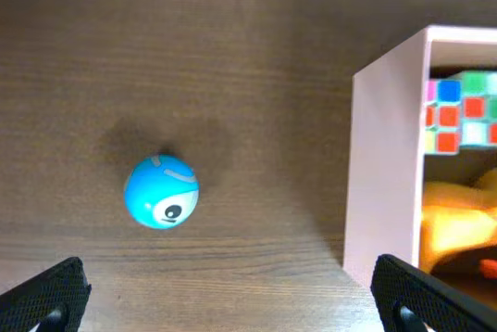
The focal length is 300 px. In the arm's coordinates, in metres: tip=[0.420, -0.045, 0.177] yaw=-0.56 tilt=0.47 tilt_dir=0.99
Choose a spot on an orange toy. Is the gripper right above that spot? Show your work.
Orange toy: at (476, 216)
Going straight down, the gripper lands at: (230, 204)
Error right in the picture ≈ 0.181 m
Error up in the picture ≈ 0.000 m
Picture right, in the arm's axes = (cos(yaw), sin(yaw)) = (cos(-0.56), sin(-0.56)) = (0.847, -0.531)
Picture up, in the arm's axes = (-sin(yaw), cos(yaw)) = (0.531, 0.847)
Move = error right × picture right + error up × picture up = 0.181 × (0.847, -0.531) + 0.000 × (0.531, 0.847) = (0.153, -0.096) m
Target = tip + move = (0.420, -0.045) + (0.153, -0.096) = (0.573, -0.141) m
Distance to move = √(0.153² + (-0.096)²) = 0.181 m
Lined up (within 0.02 m)? 0.181 ≥ 0.02, so no
